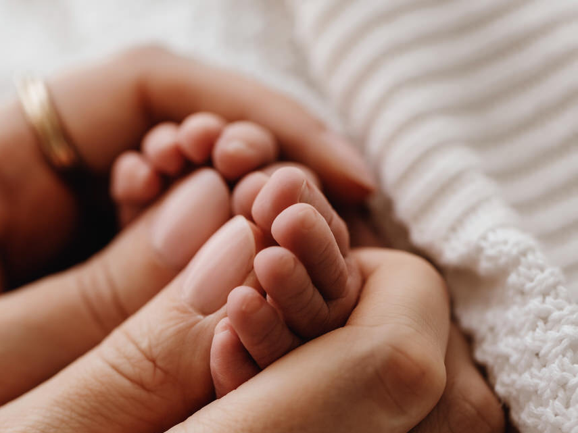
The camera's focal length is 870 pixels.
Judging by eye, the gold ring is 156mm from the camera.
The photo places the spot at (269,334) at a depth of 109mm.
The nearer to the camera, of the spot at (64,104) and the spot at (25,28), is the spot at (64,104).
